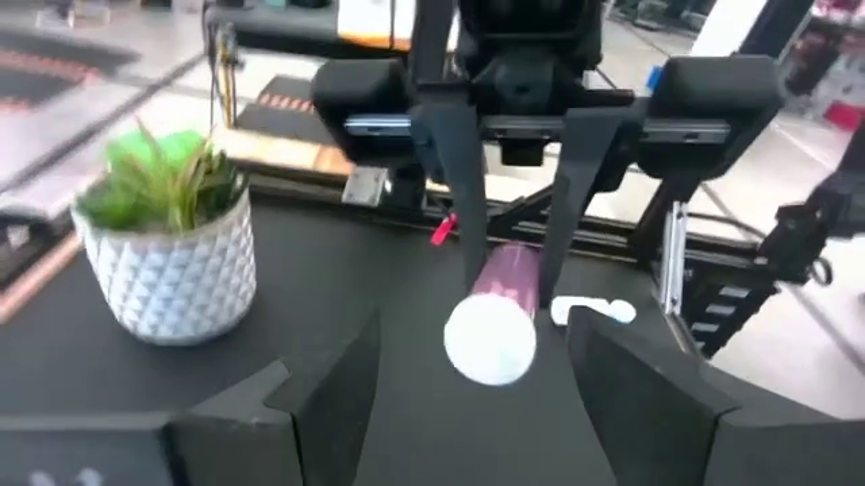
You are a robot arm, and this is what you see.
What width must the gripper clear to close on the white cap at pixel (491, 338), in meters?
0.026
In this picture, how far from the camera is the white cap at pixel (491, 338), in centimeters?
11.9
